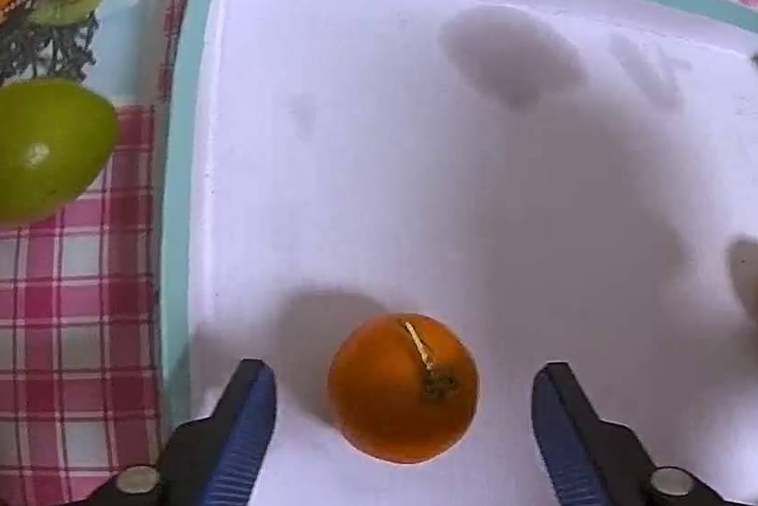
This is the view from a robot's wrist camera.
**Question:** Width of the orange at x=401, y=377 please. A rough figure will do. Tell me briefly.
**Answer:** Approximately 0.03 metres.

**Question:** Give me the range from the camera to the white tray at x=548, y=151. A rough figure will do. Tell me briefly.
**Answer:** Its depth is about 0.19 metres.

**Question:** How far away does the orange at x=401, y=377 sit from the point where this was shot? A rough figure will do. Tell me briefly.
**Answer:** 0.12 metres.

**Question:** Measure how far the white tray at x=548, y=151 and the orange at x=401, y=377 are from each other. A rough figure will do. Tell me briefly.
**Answer:** I get 0.11 metres.

